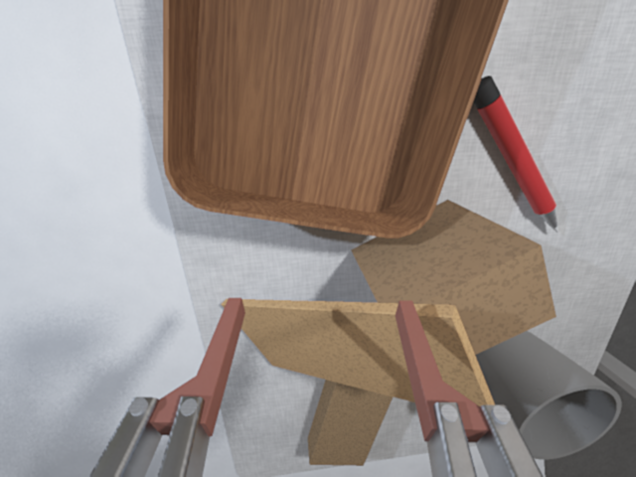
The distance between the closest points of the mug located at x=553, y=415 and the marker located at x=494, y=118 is 108 mm.
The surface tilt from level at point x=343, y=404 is 0 degrees.
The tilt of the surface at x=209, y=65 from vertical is 90 degrees.
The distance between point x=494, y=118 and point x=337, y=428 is 299 mm.
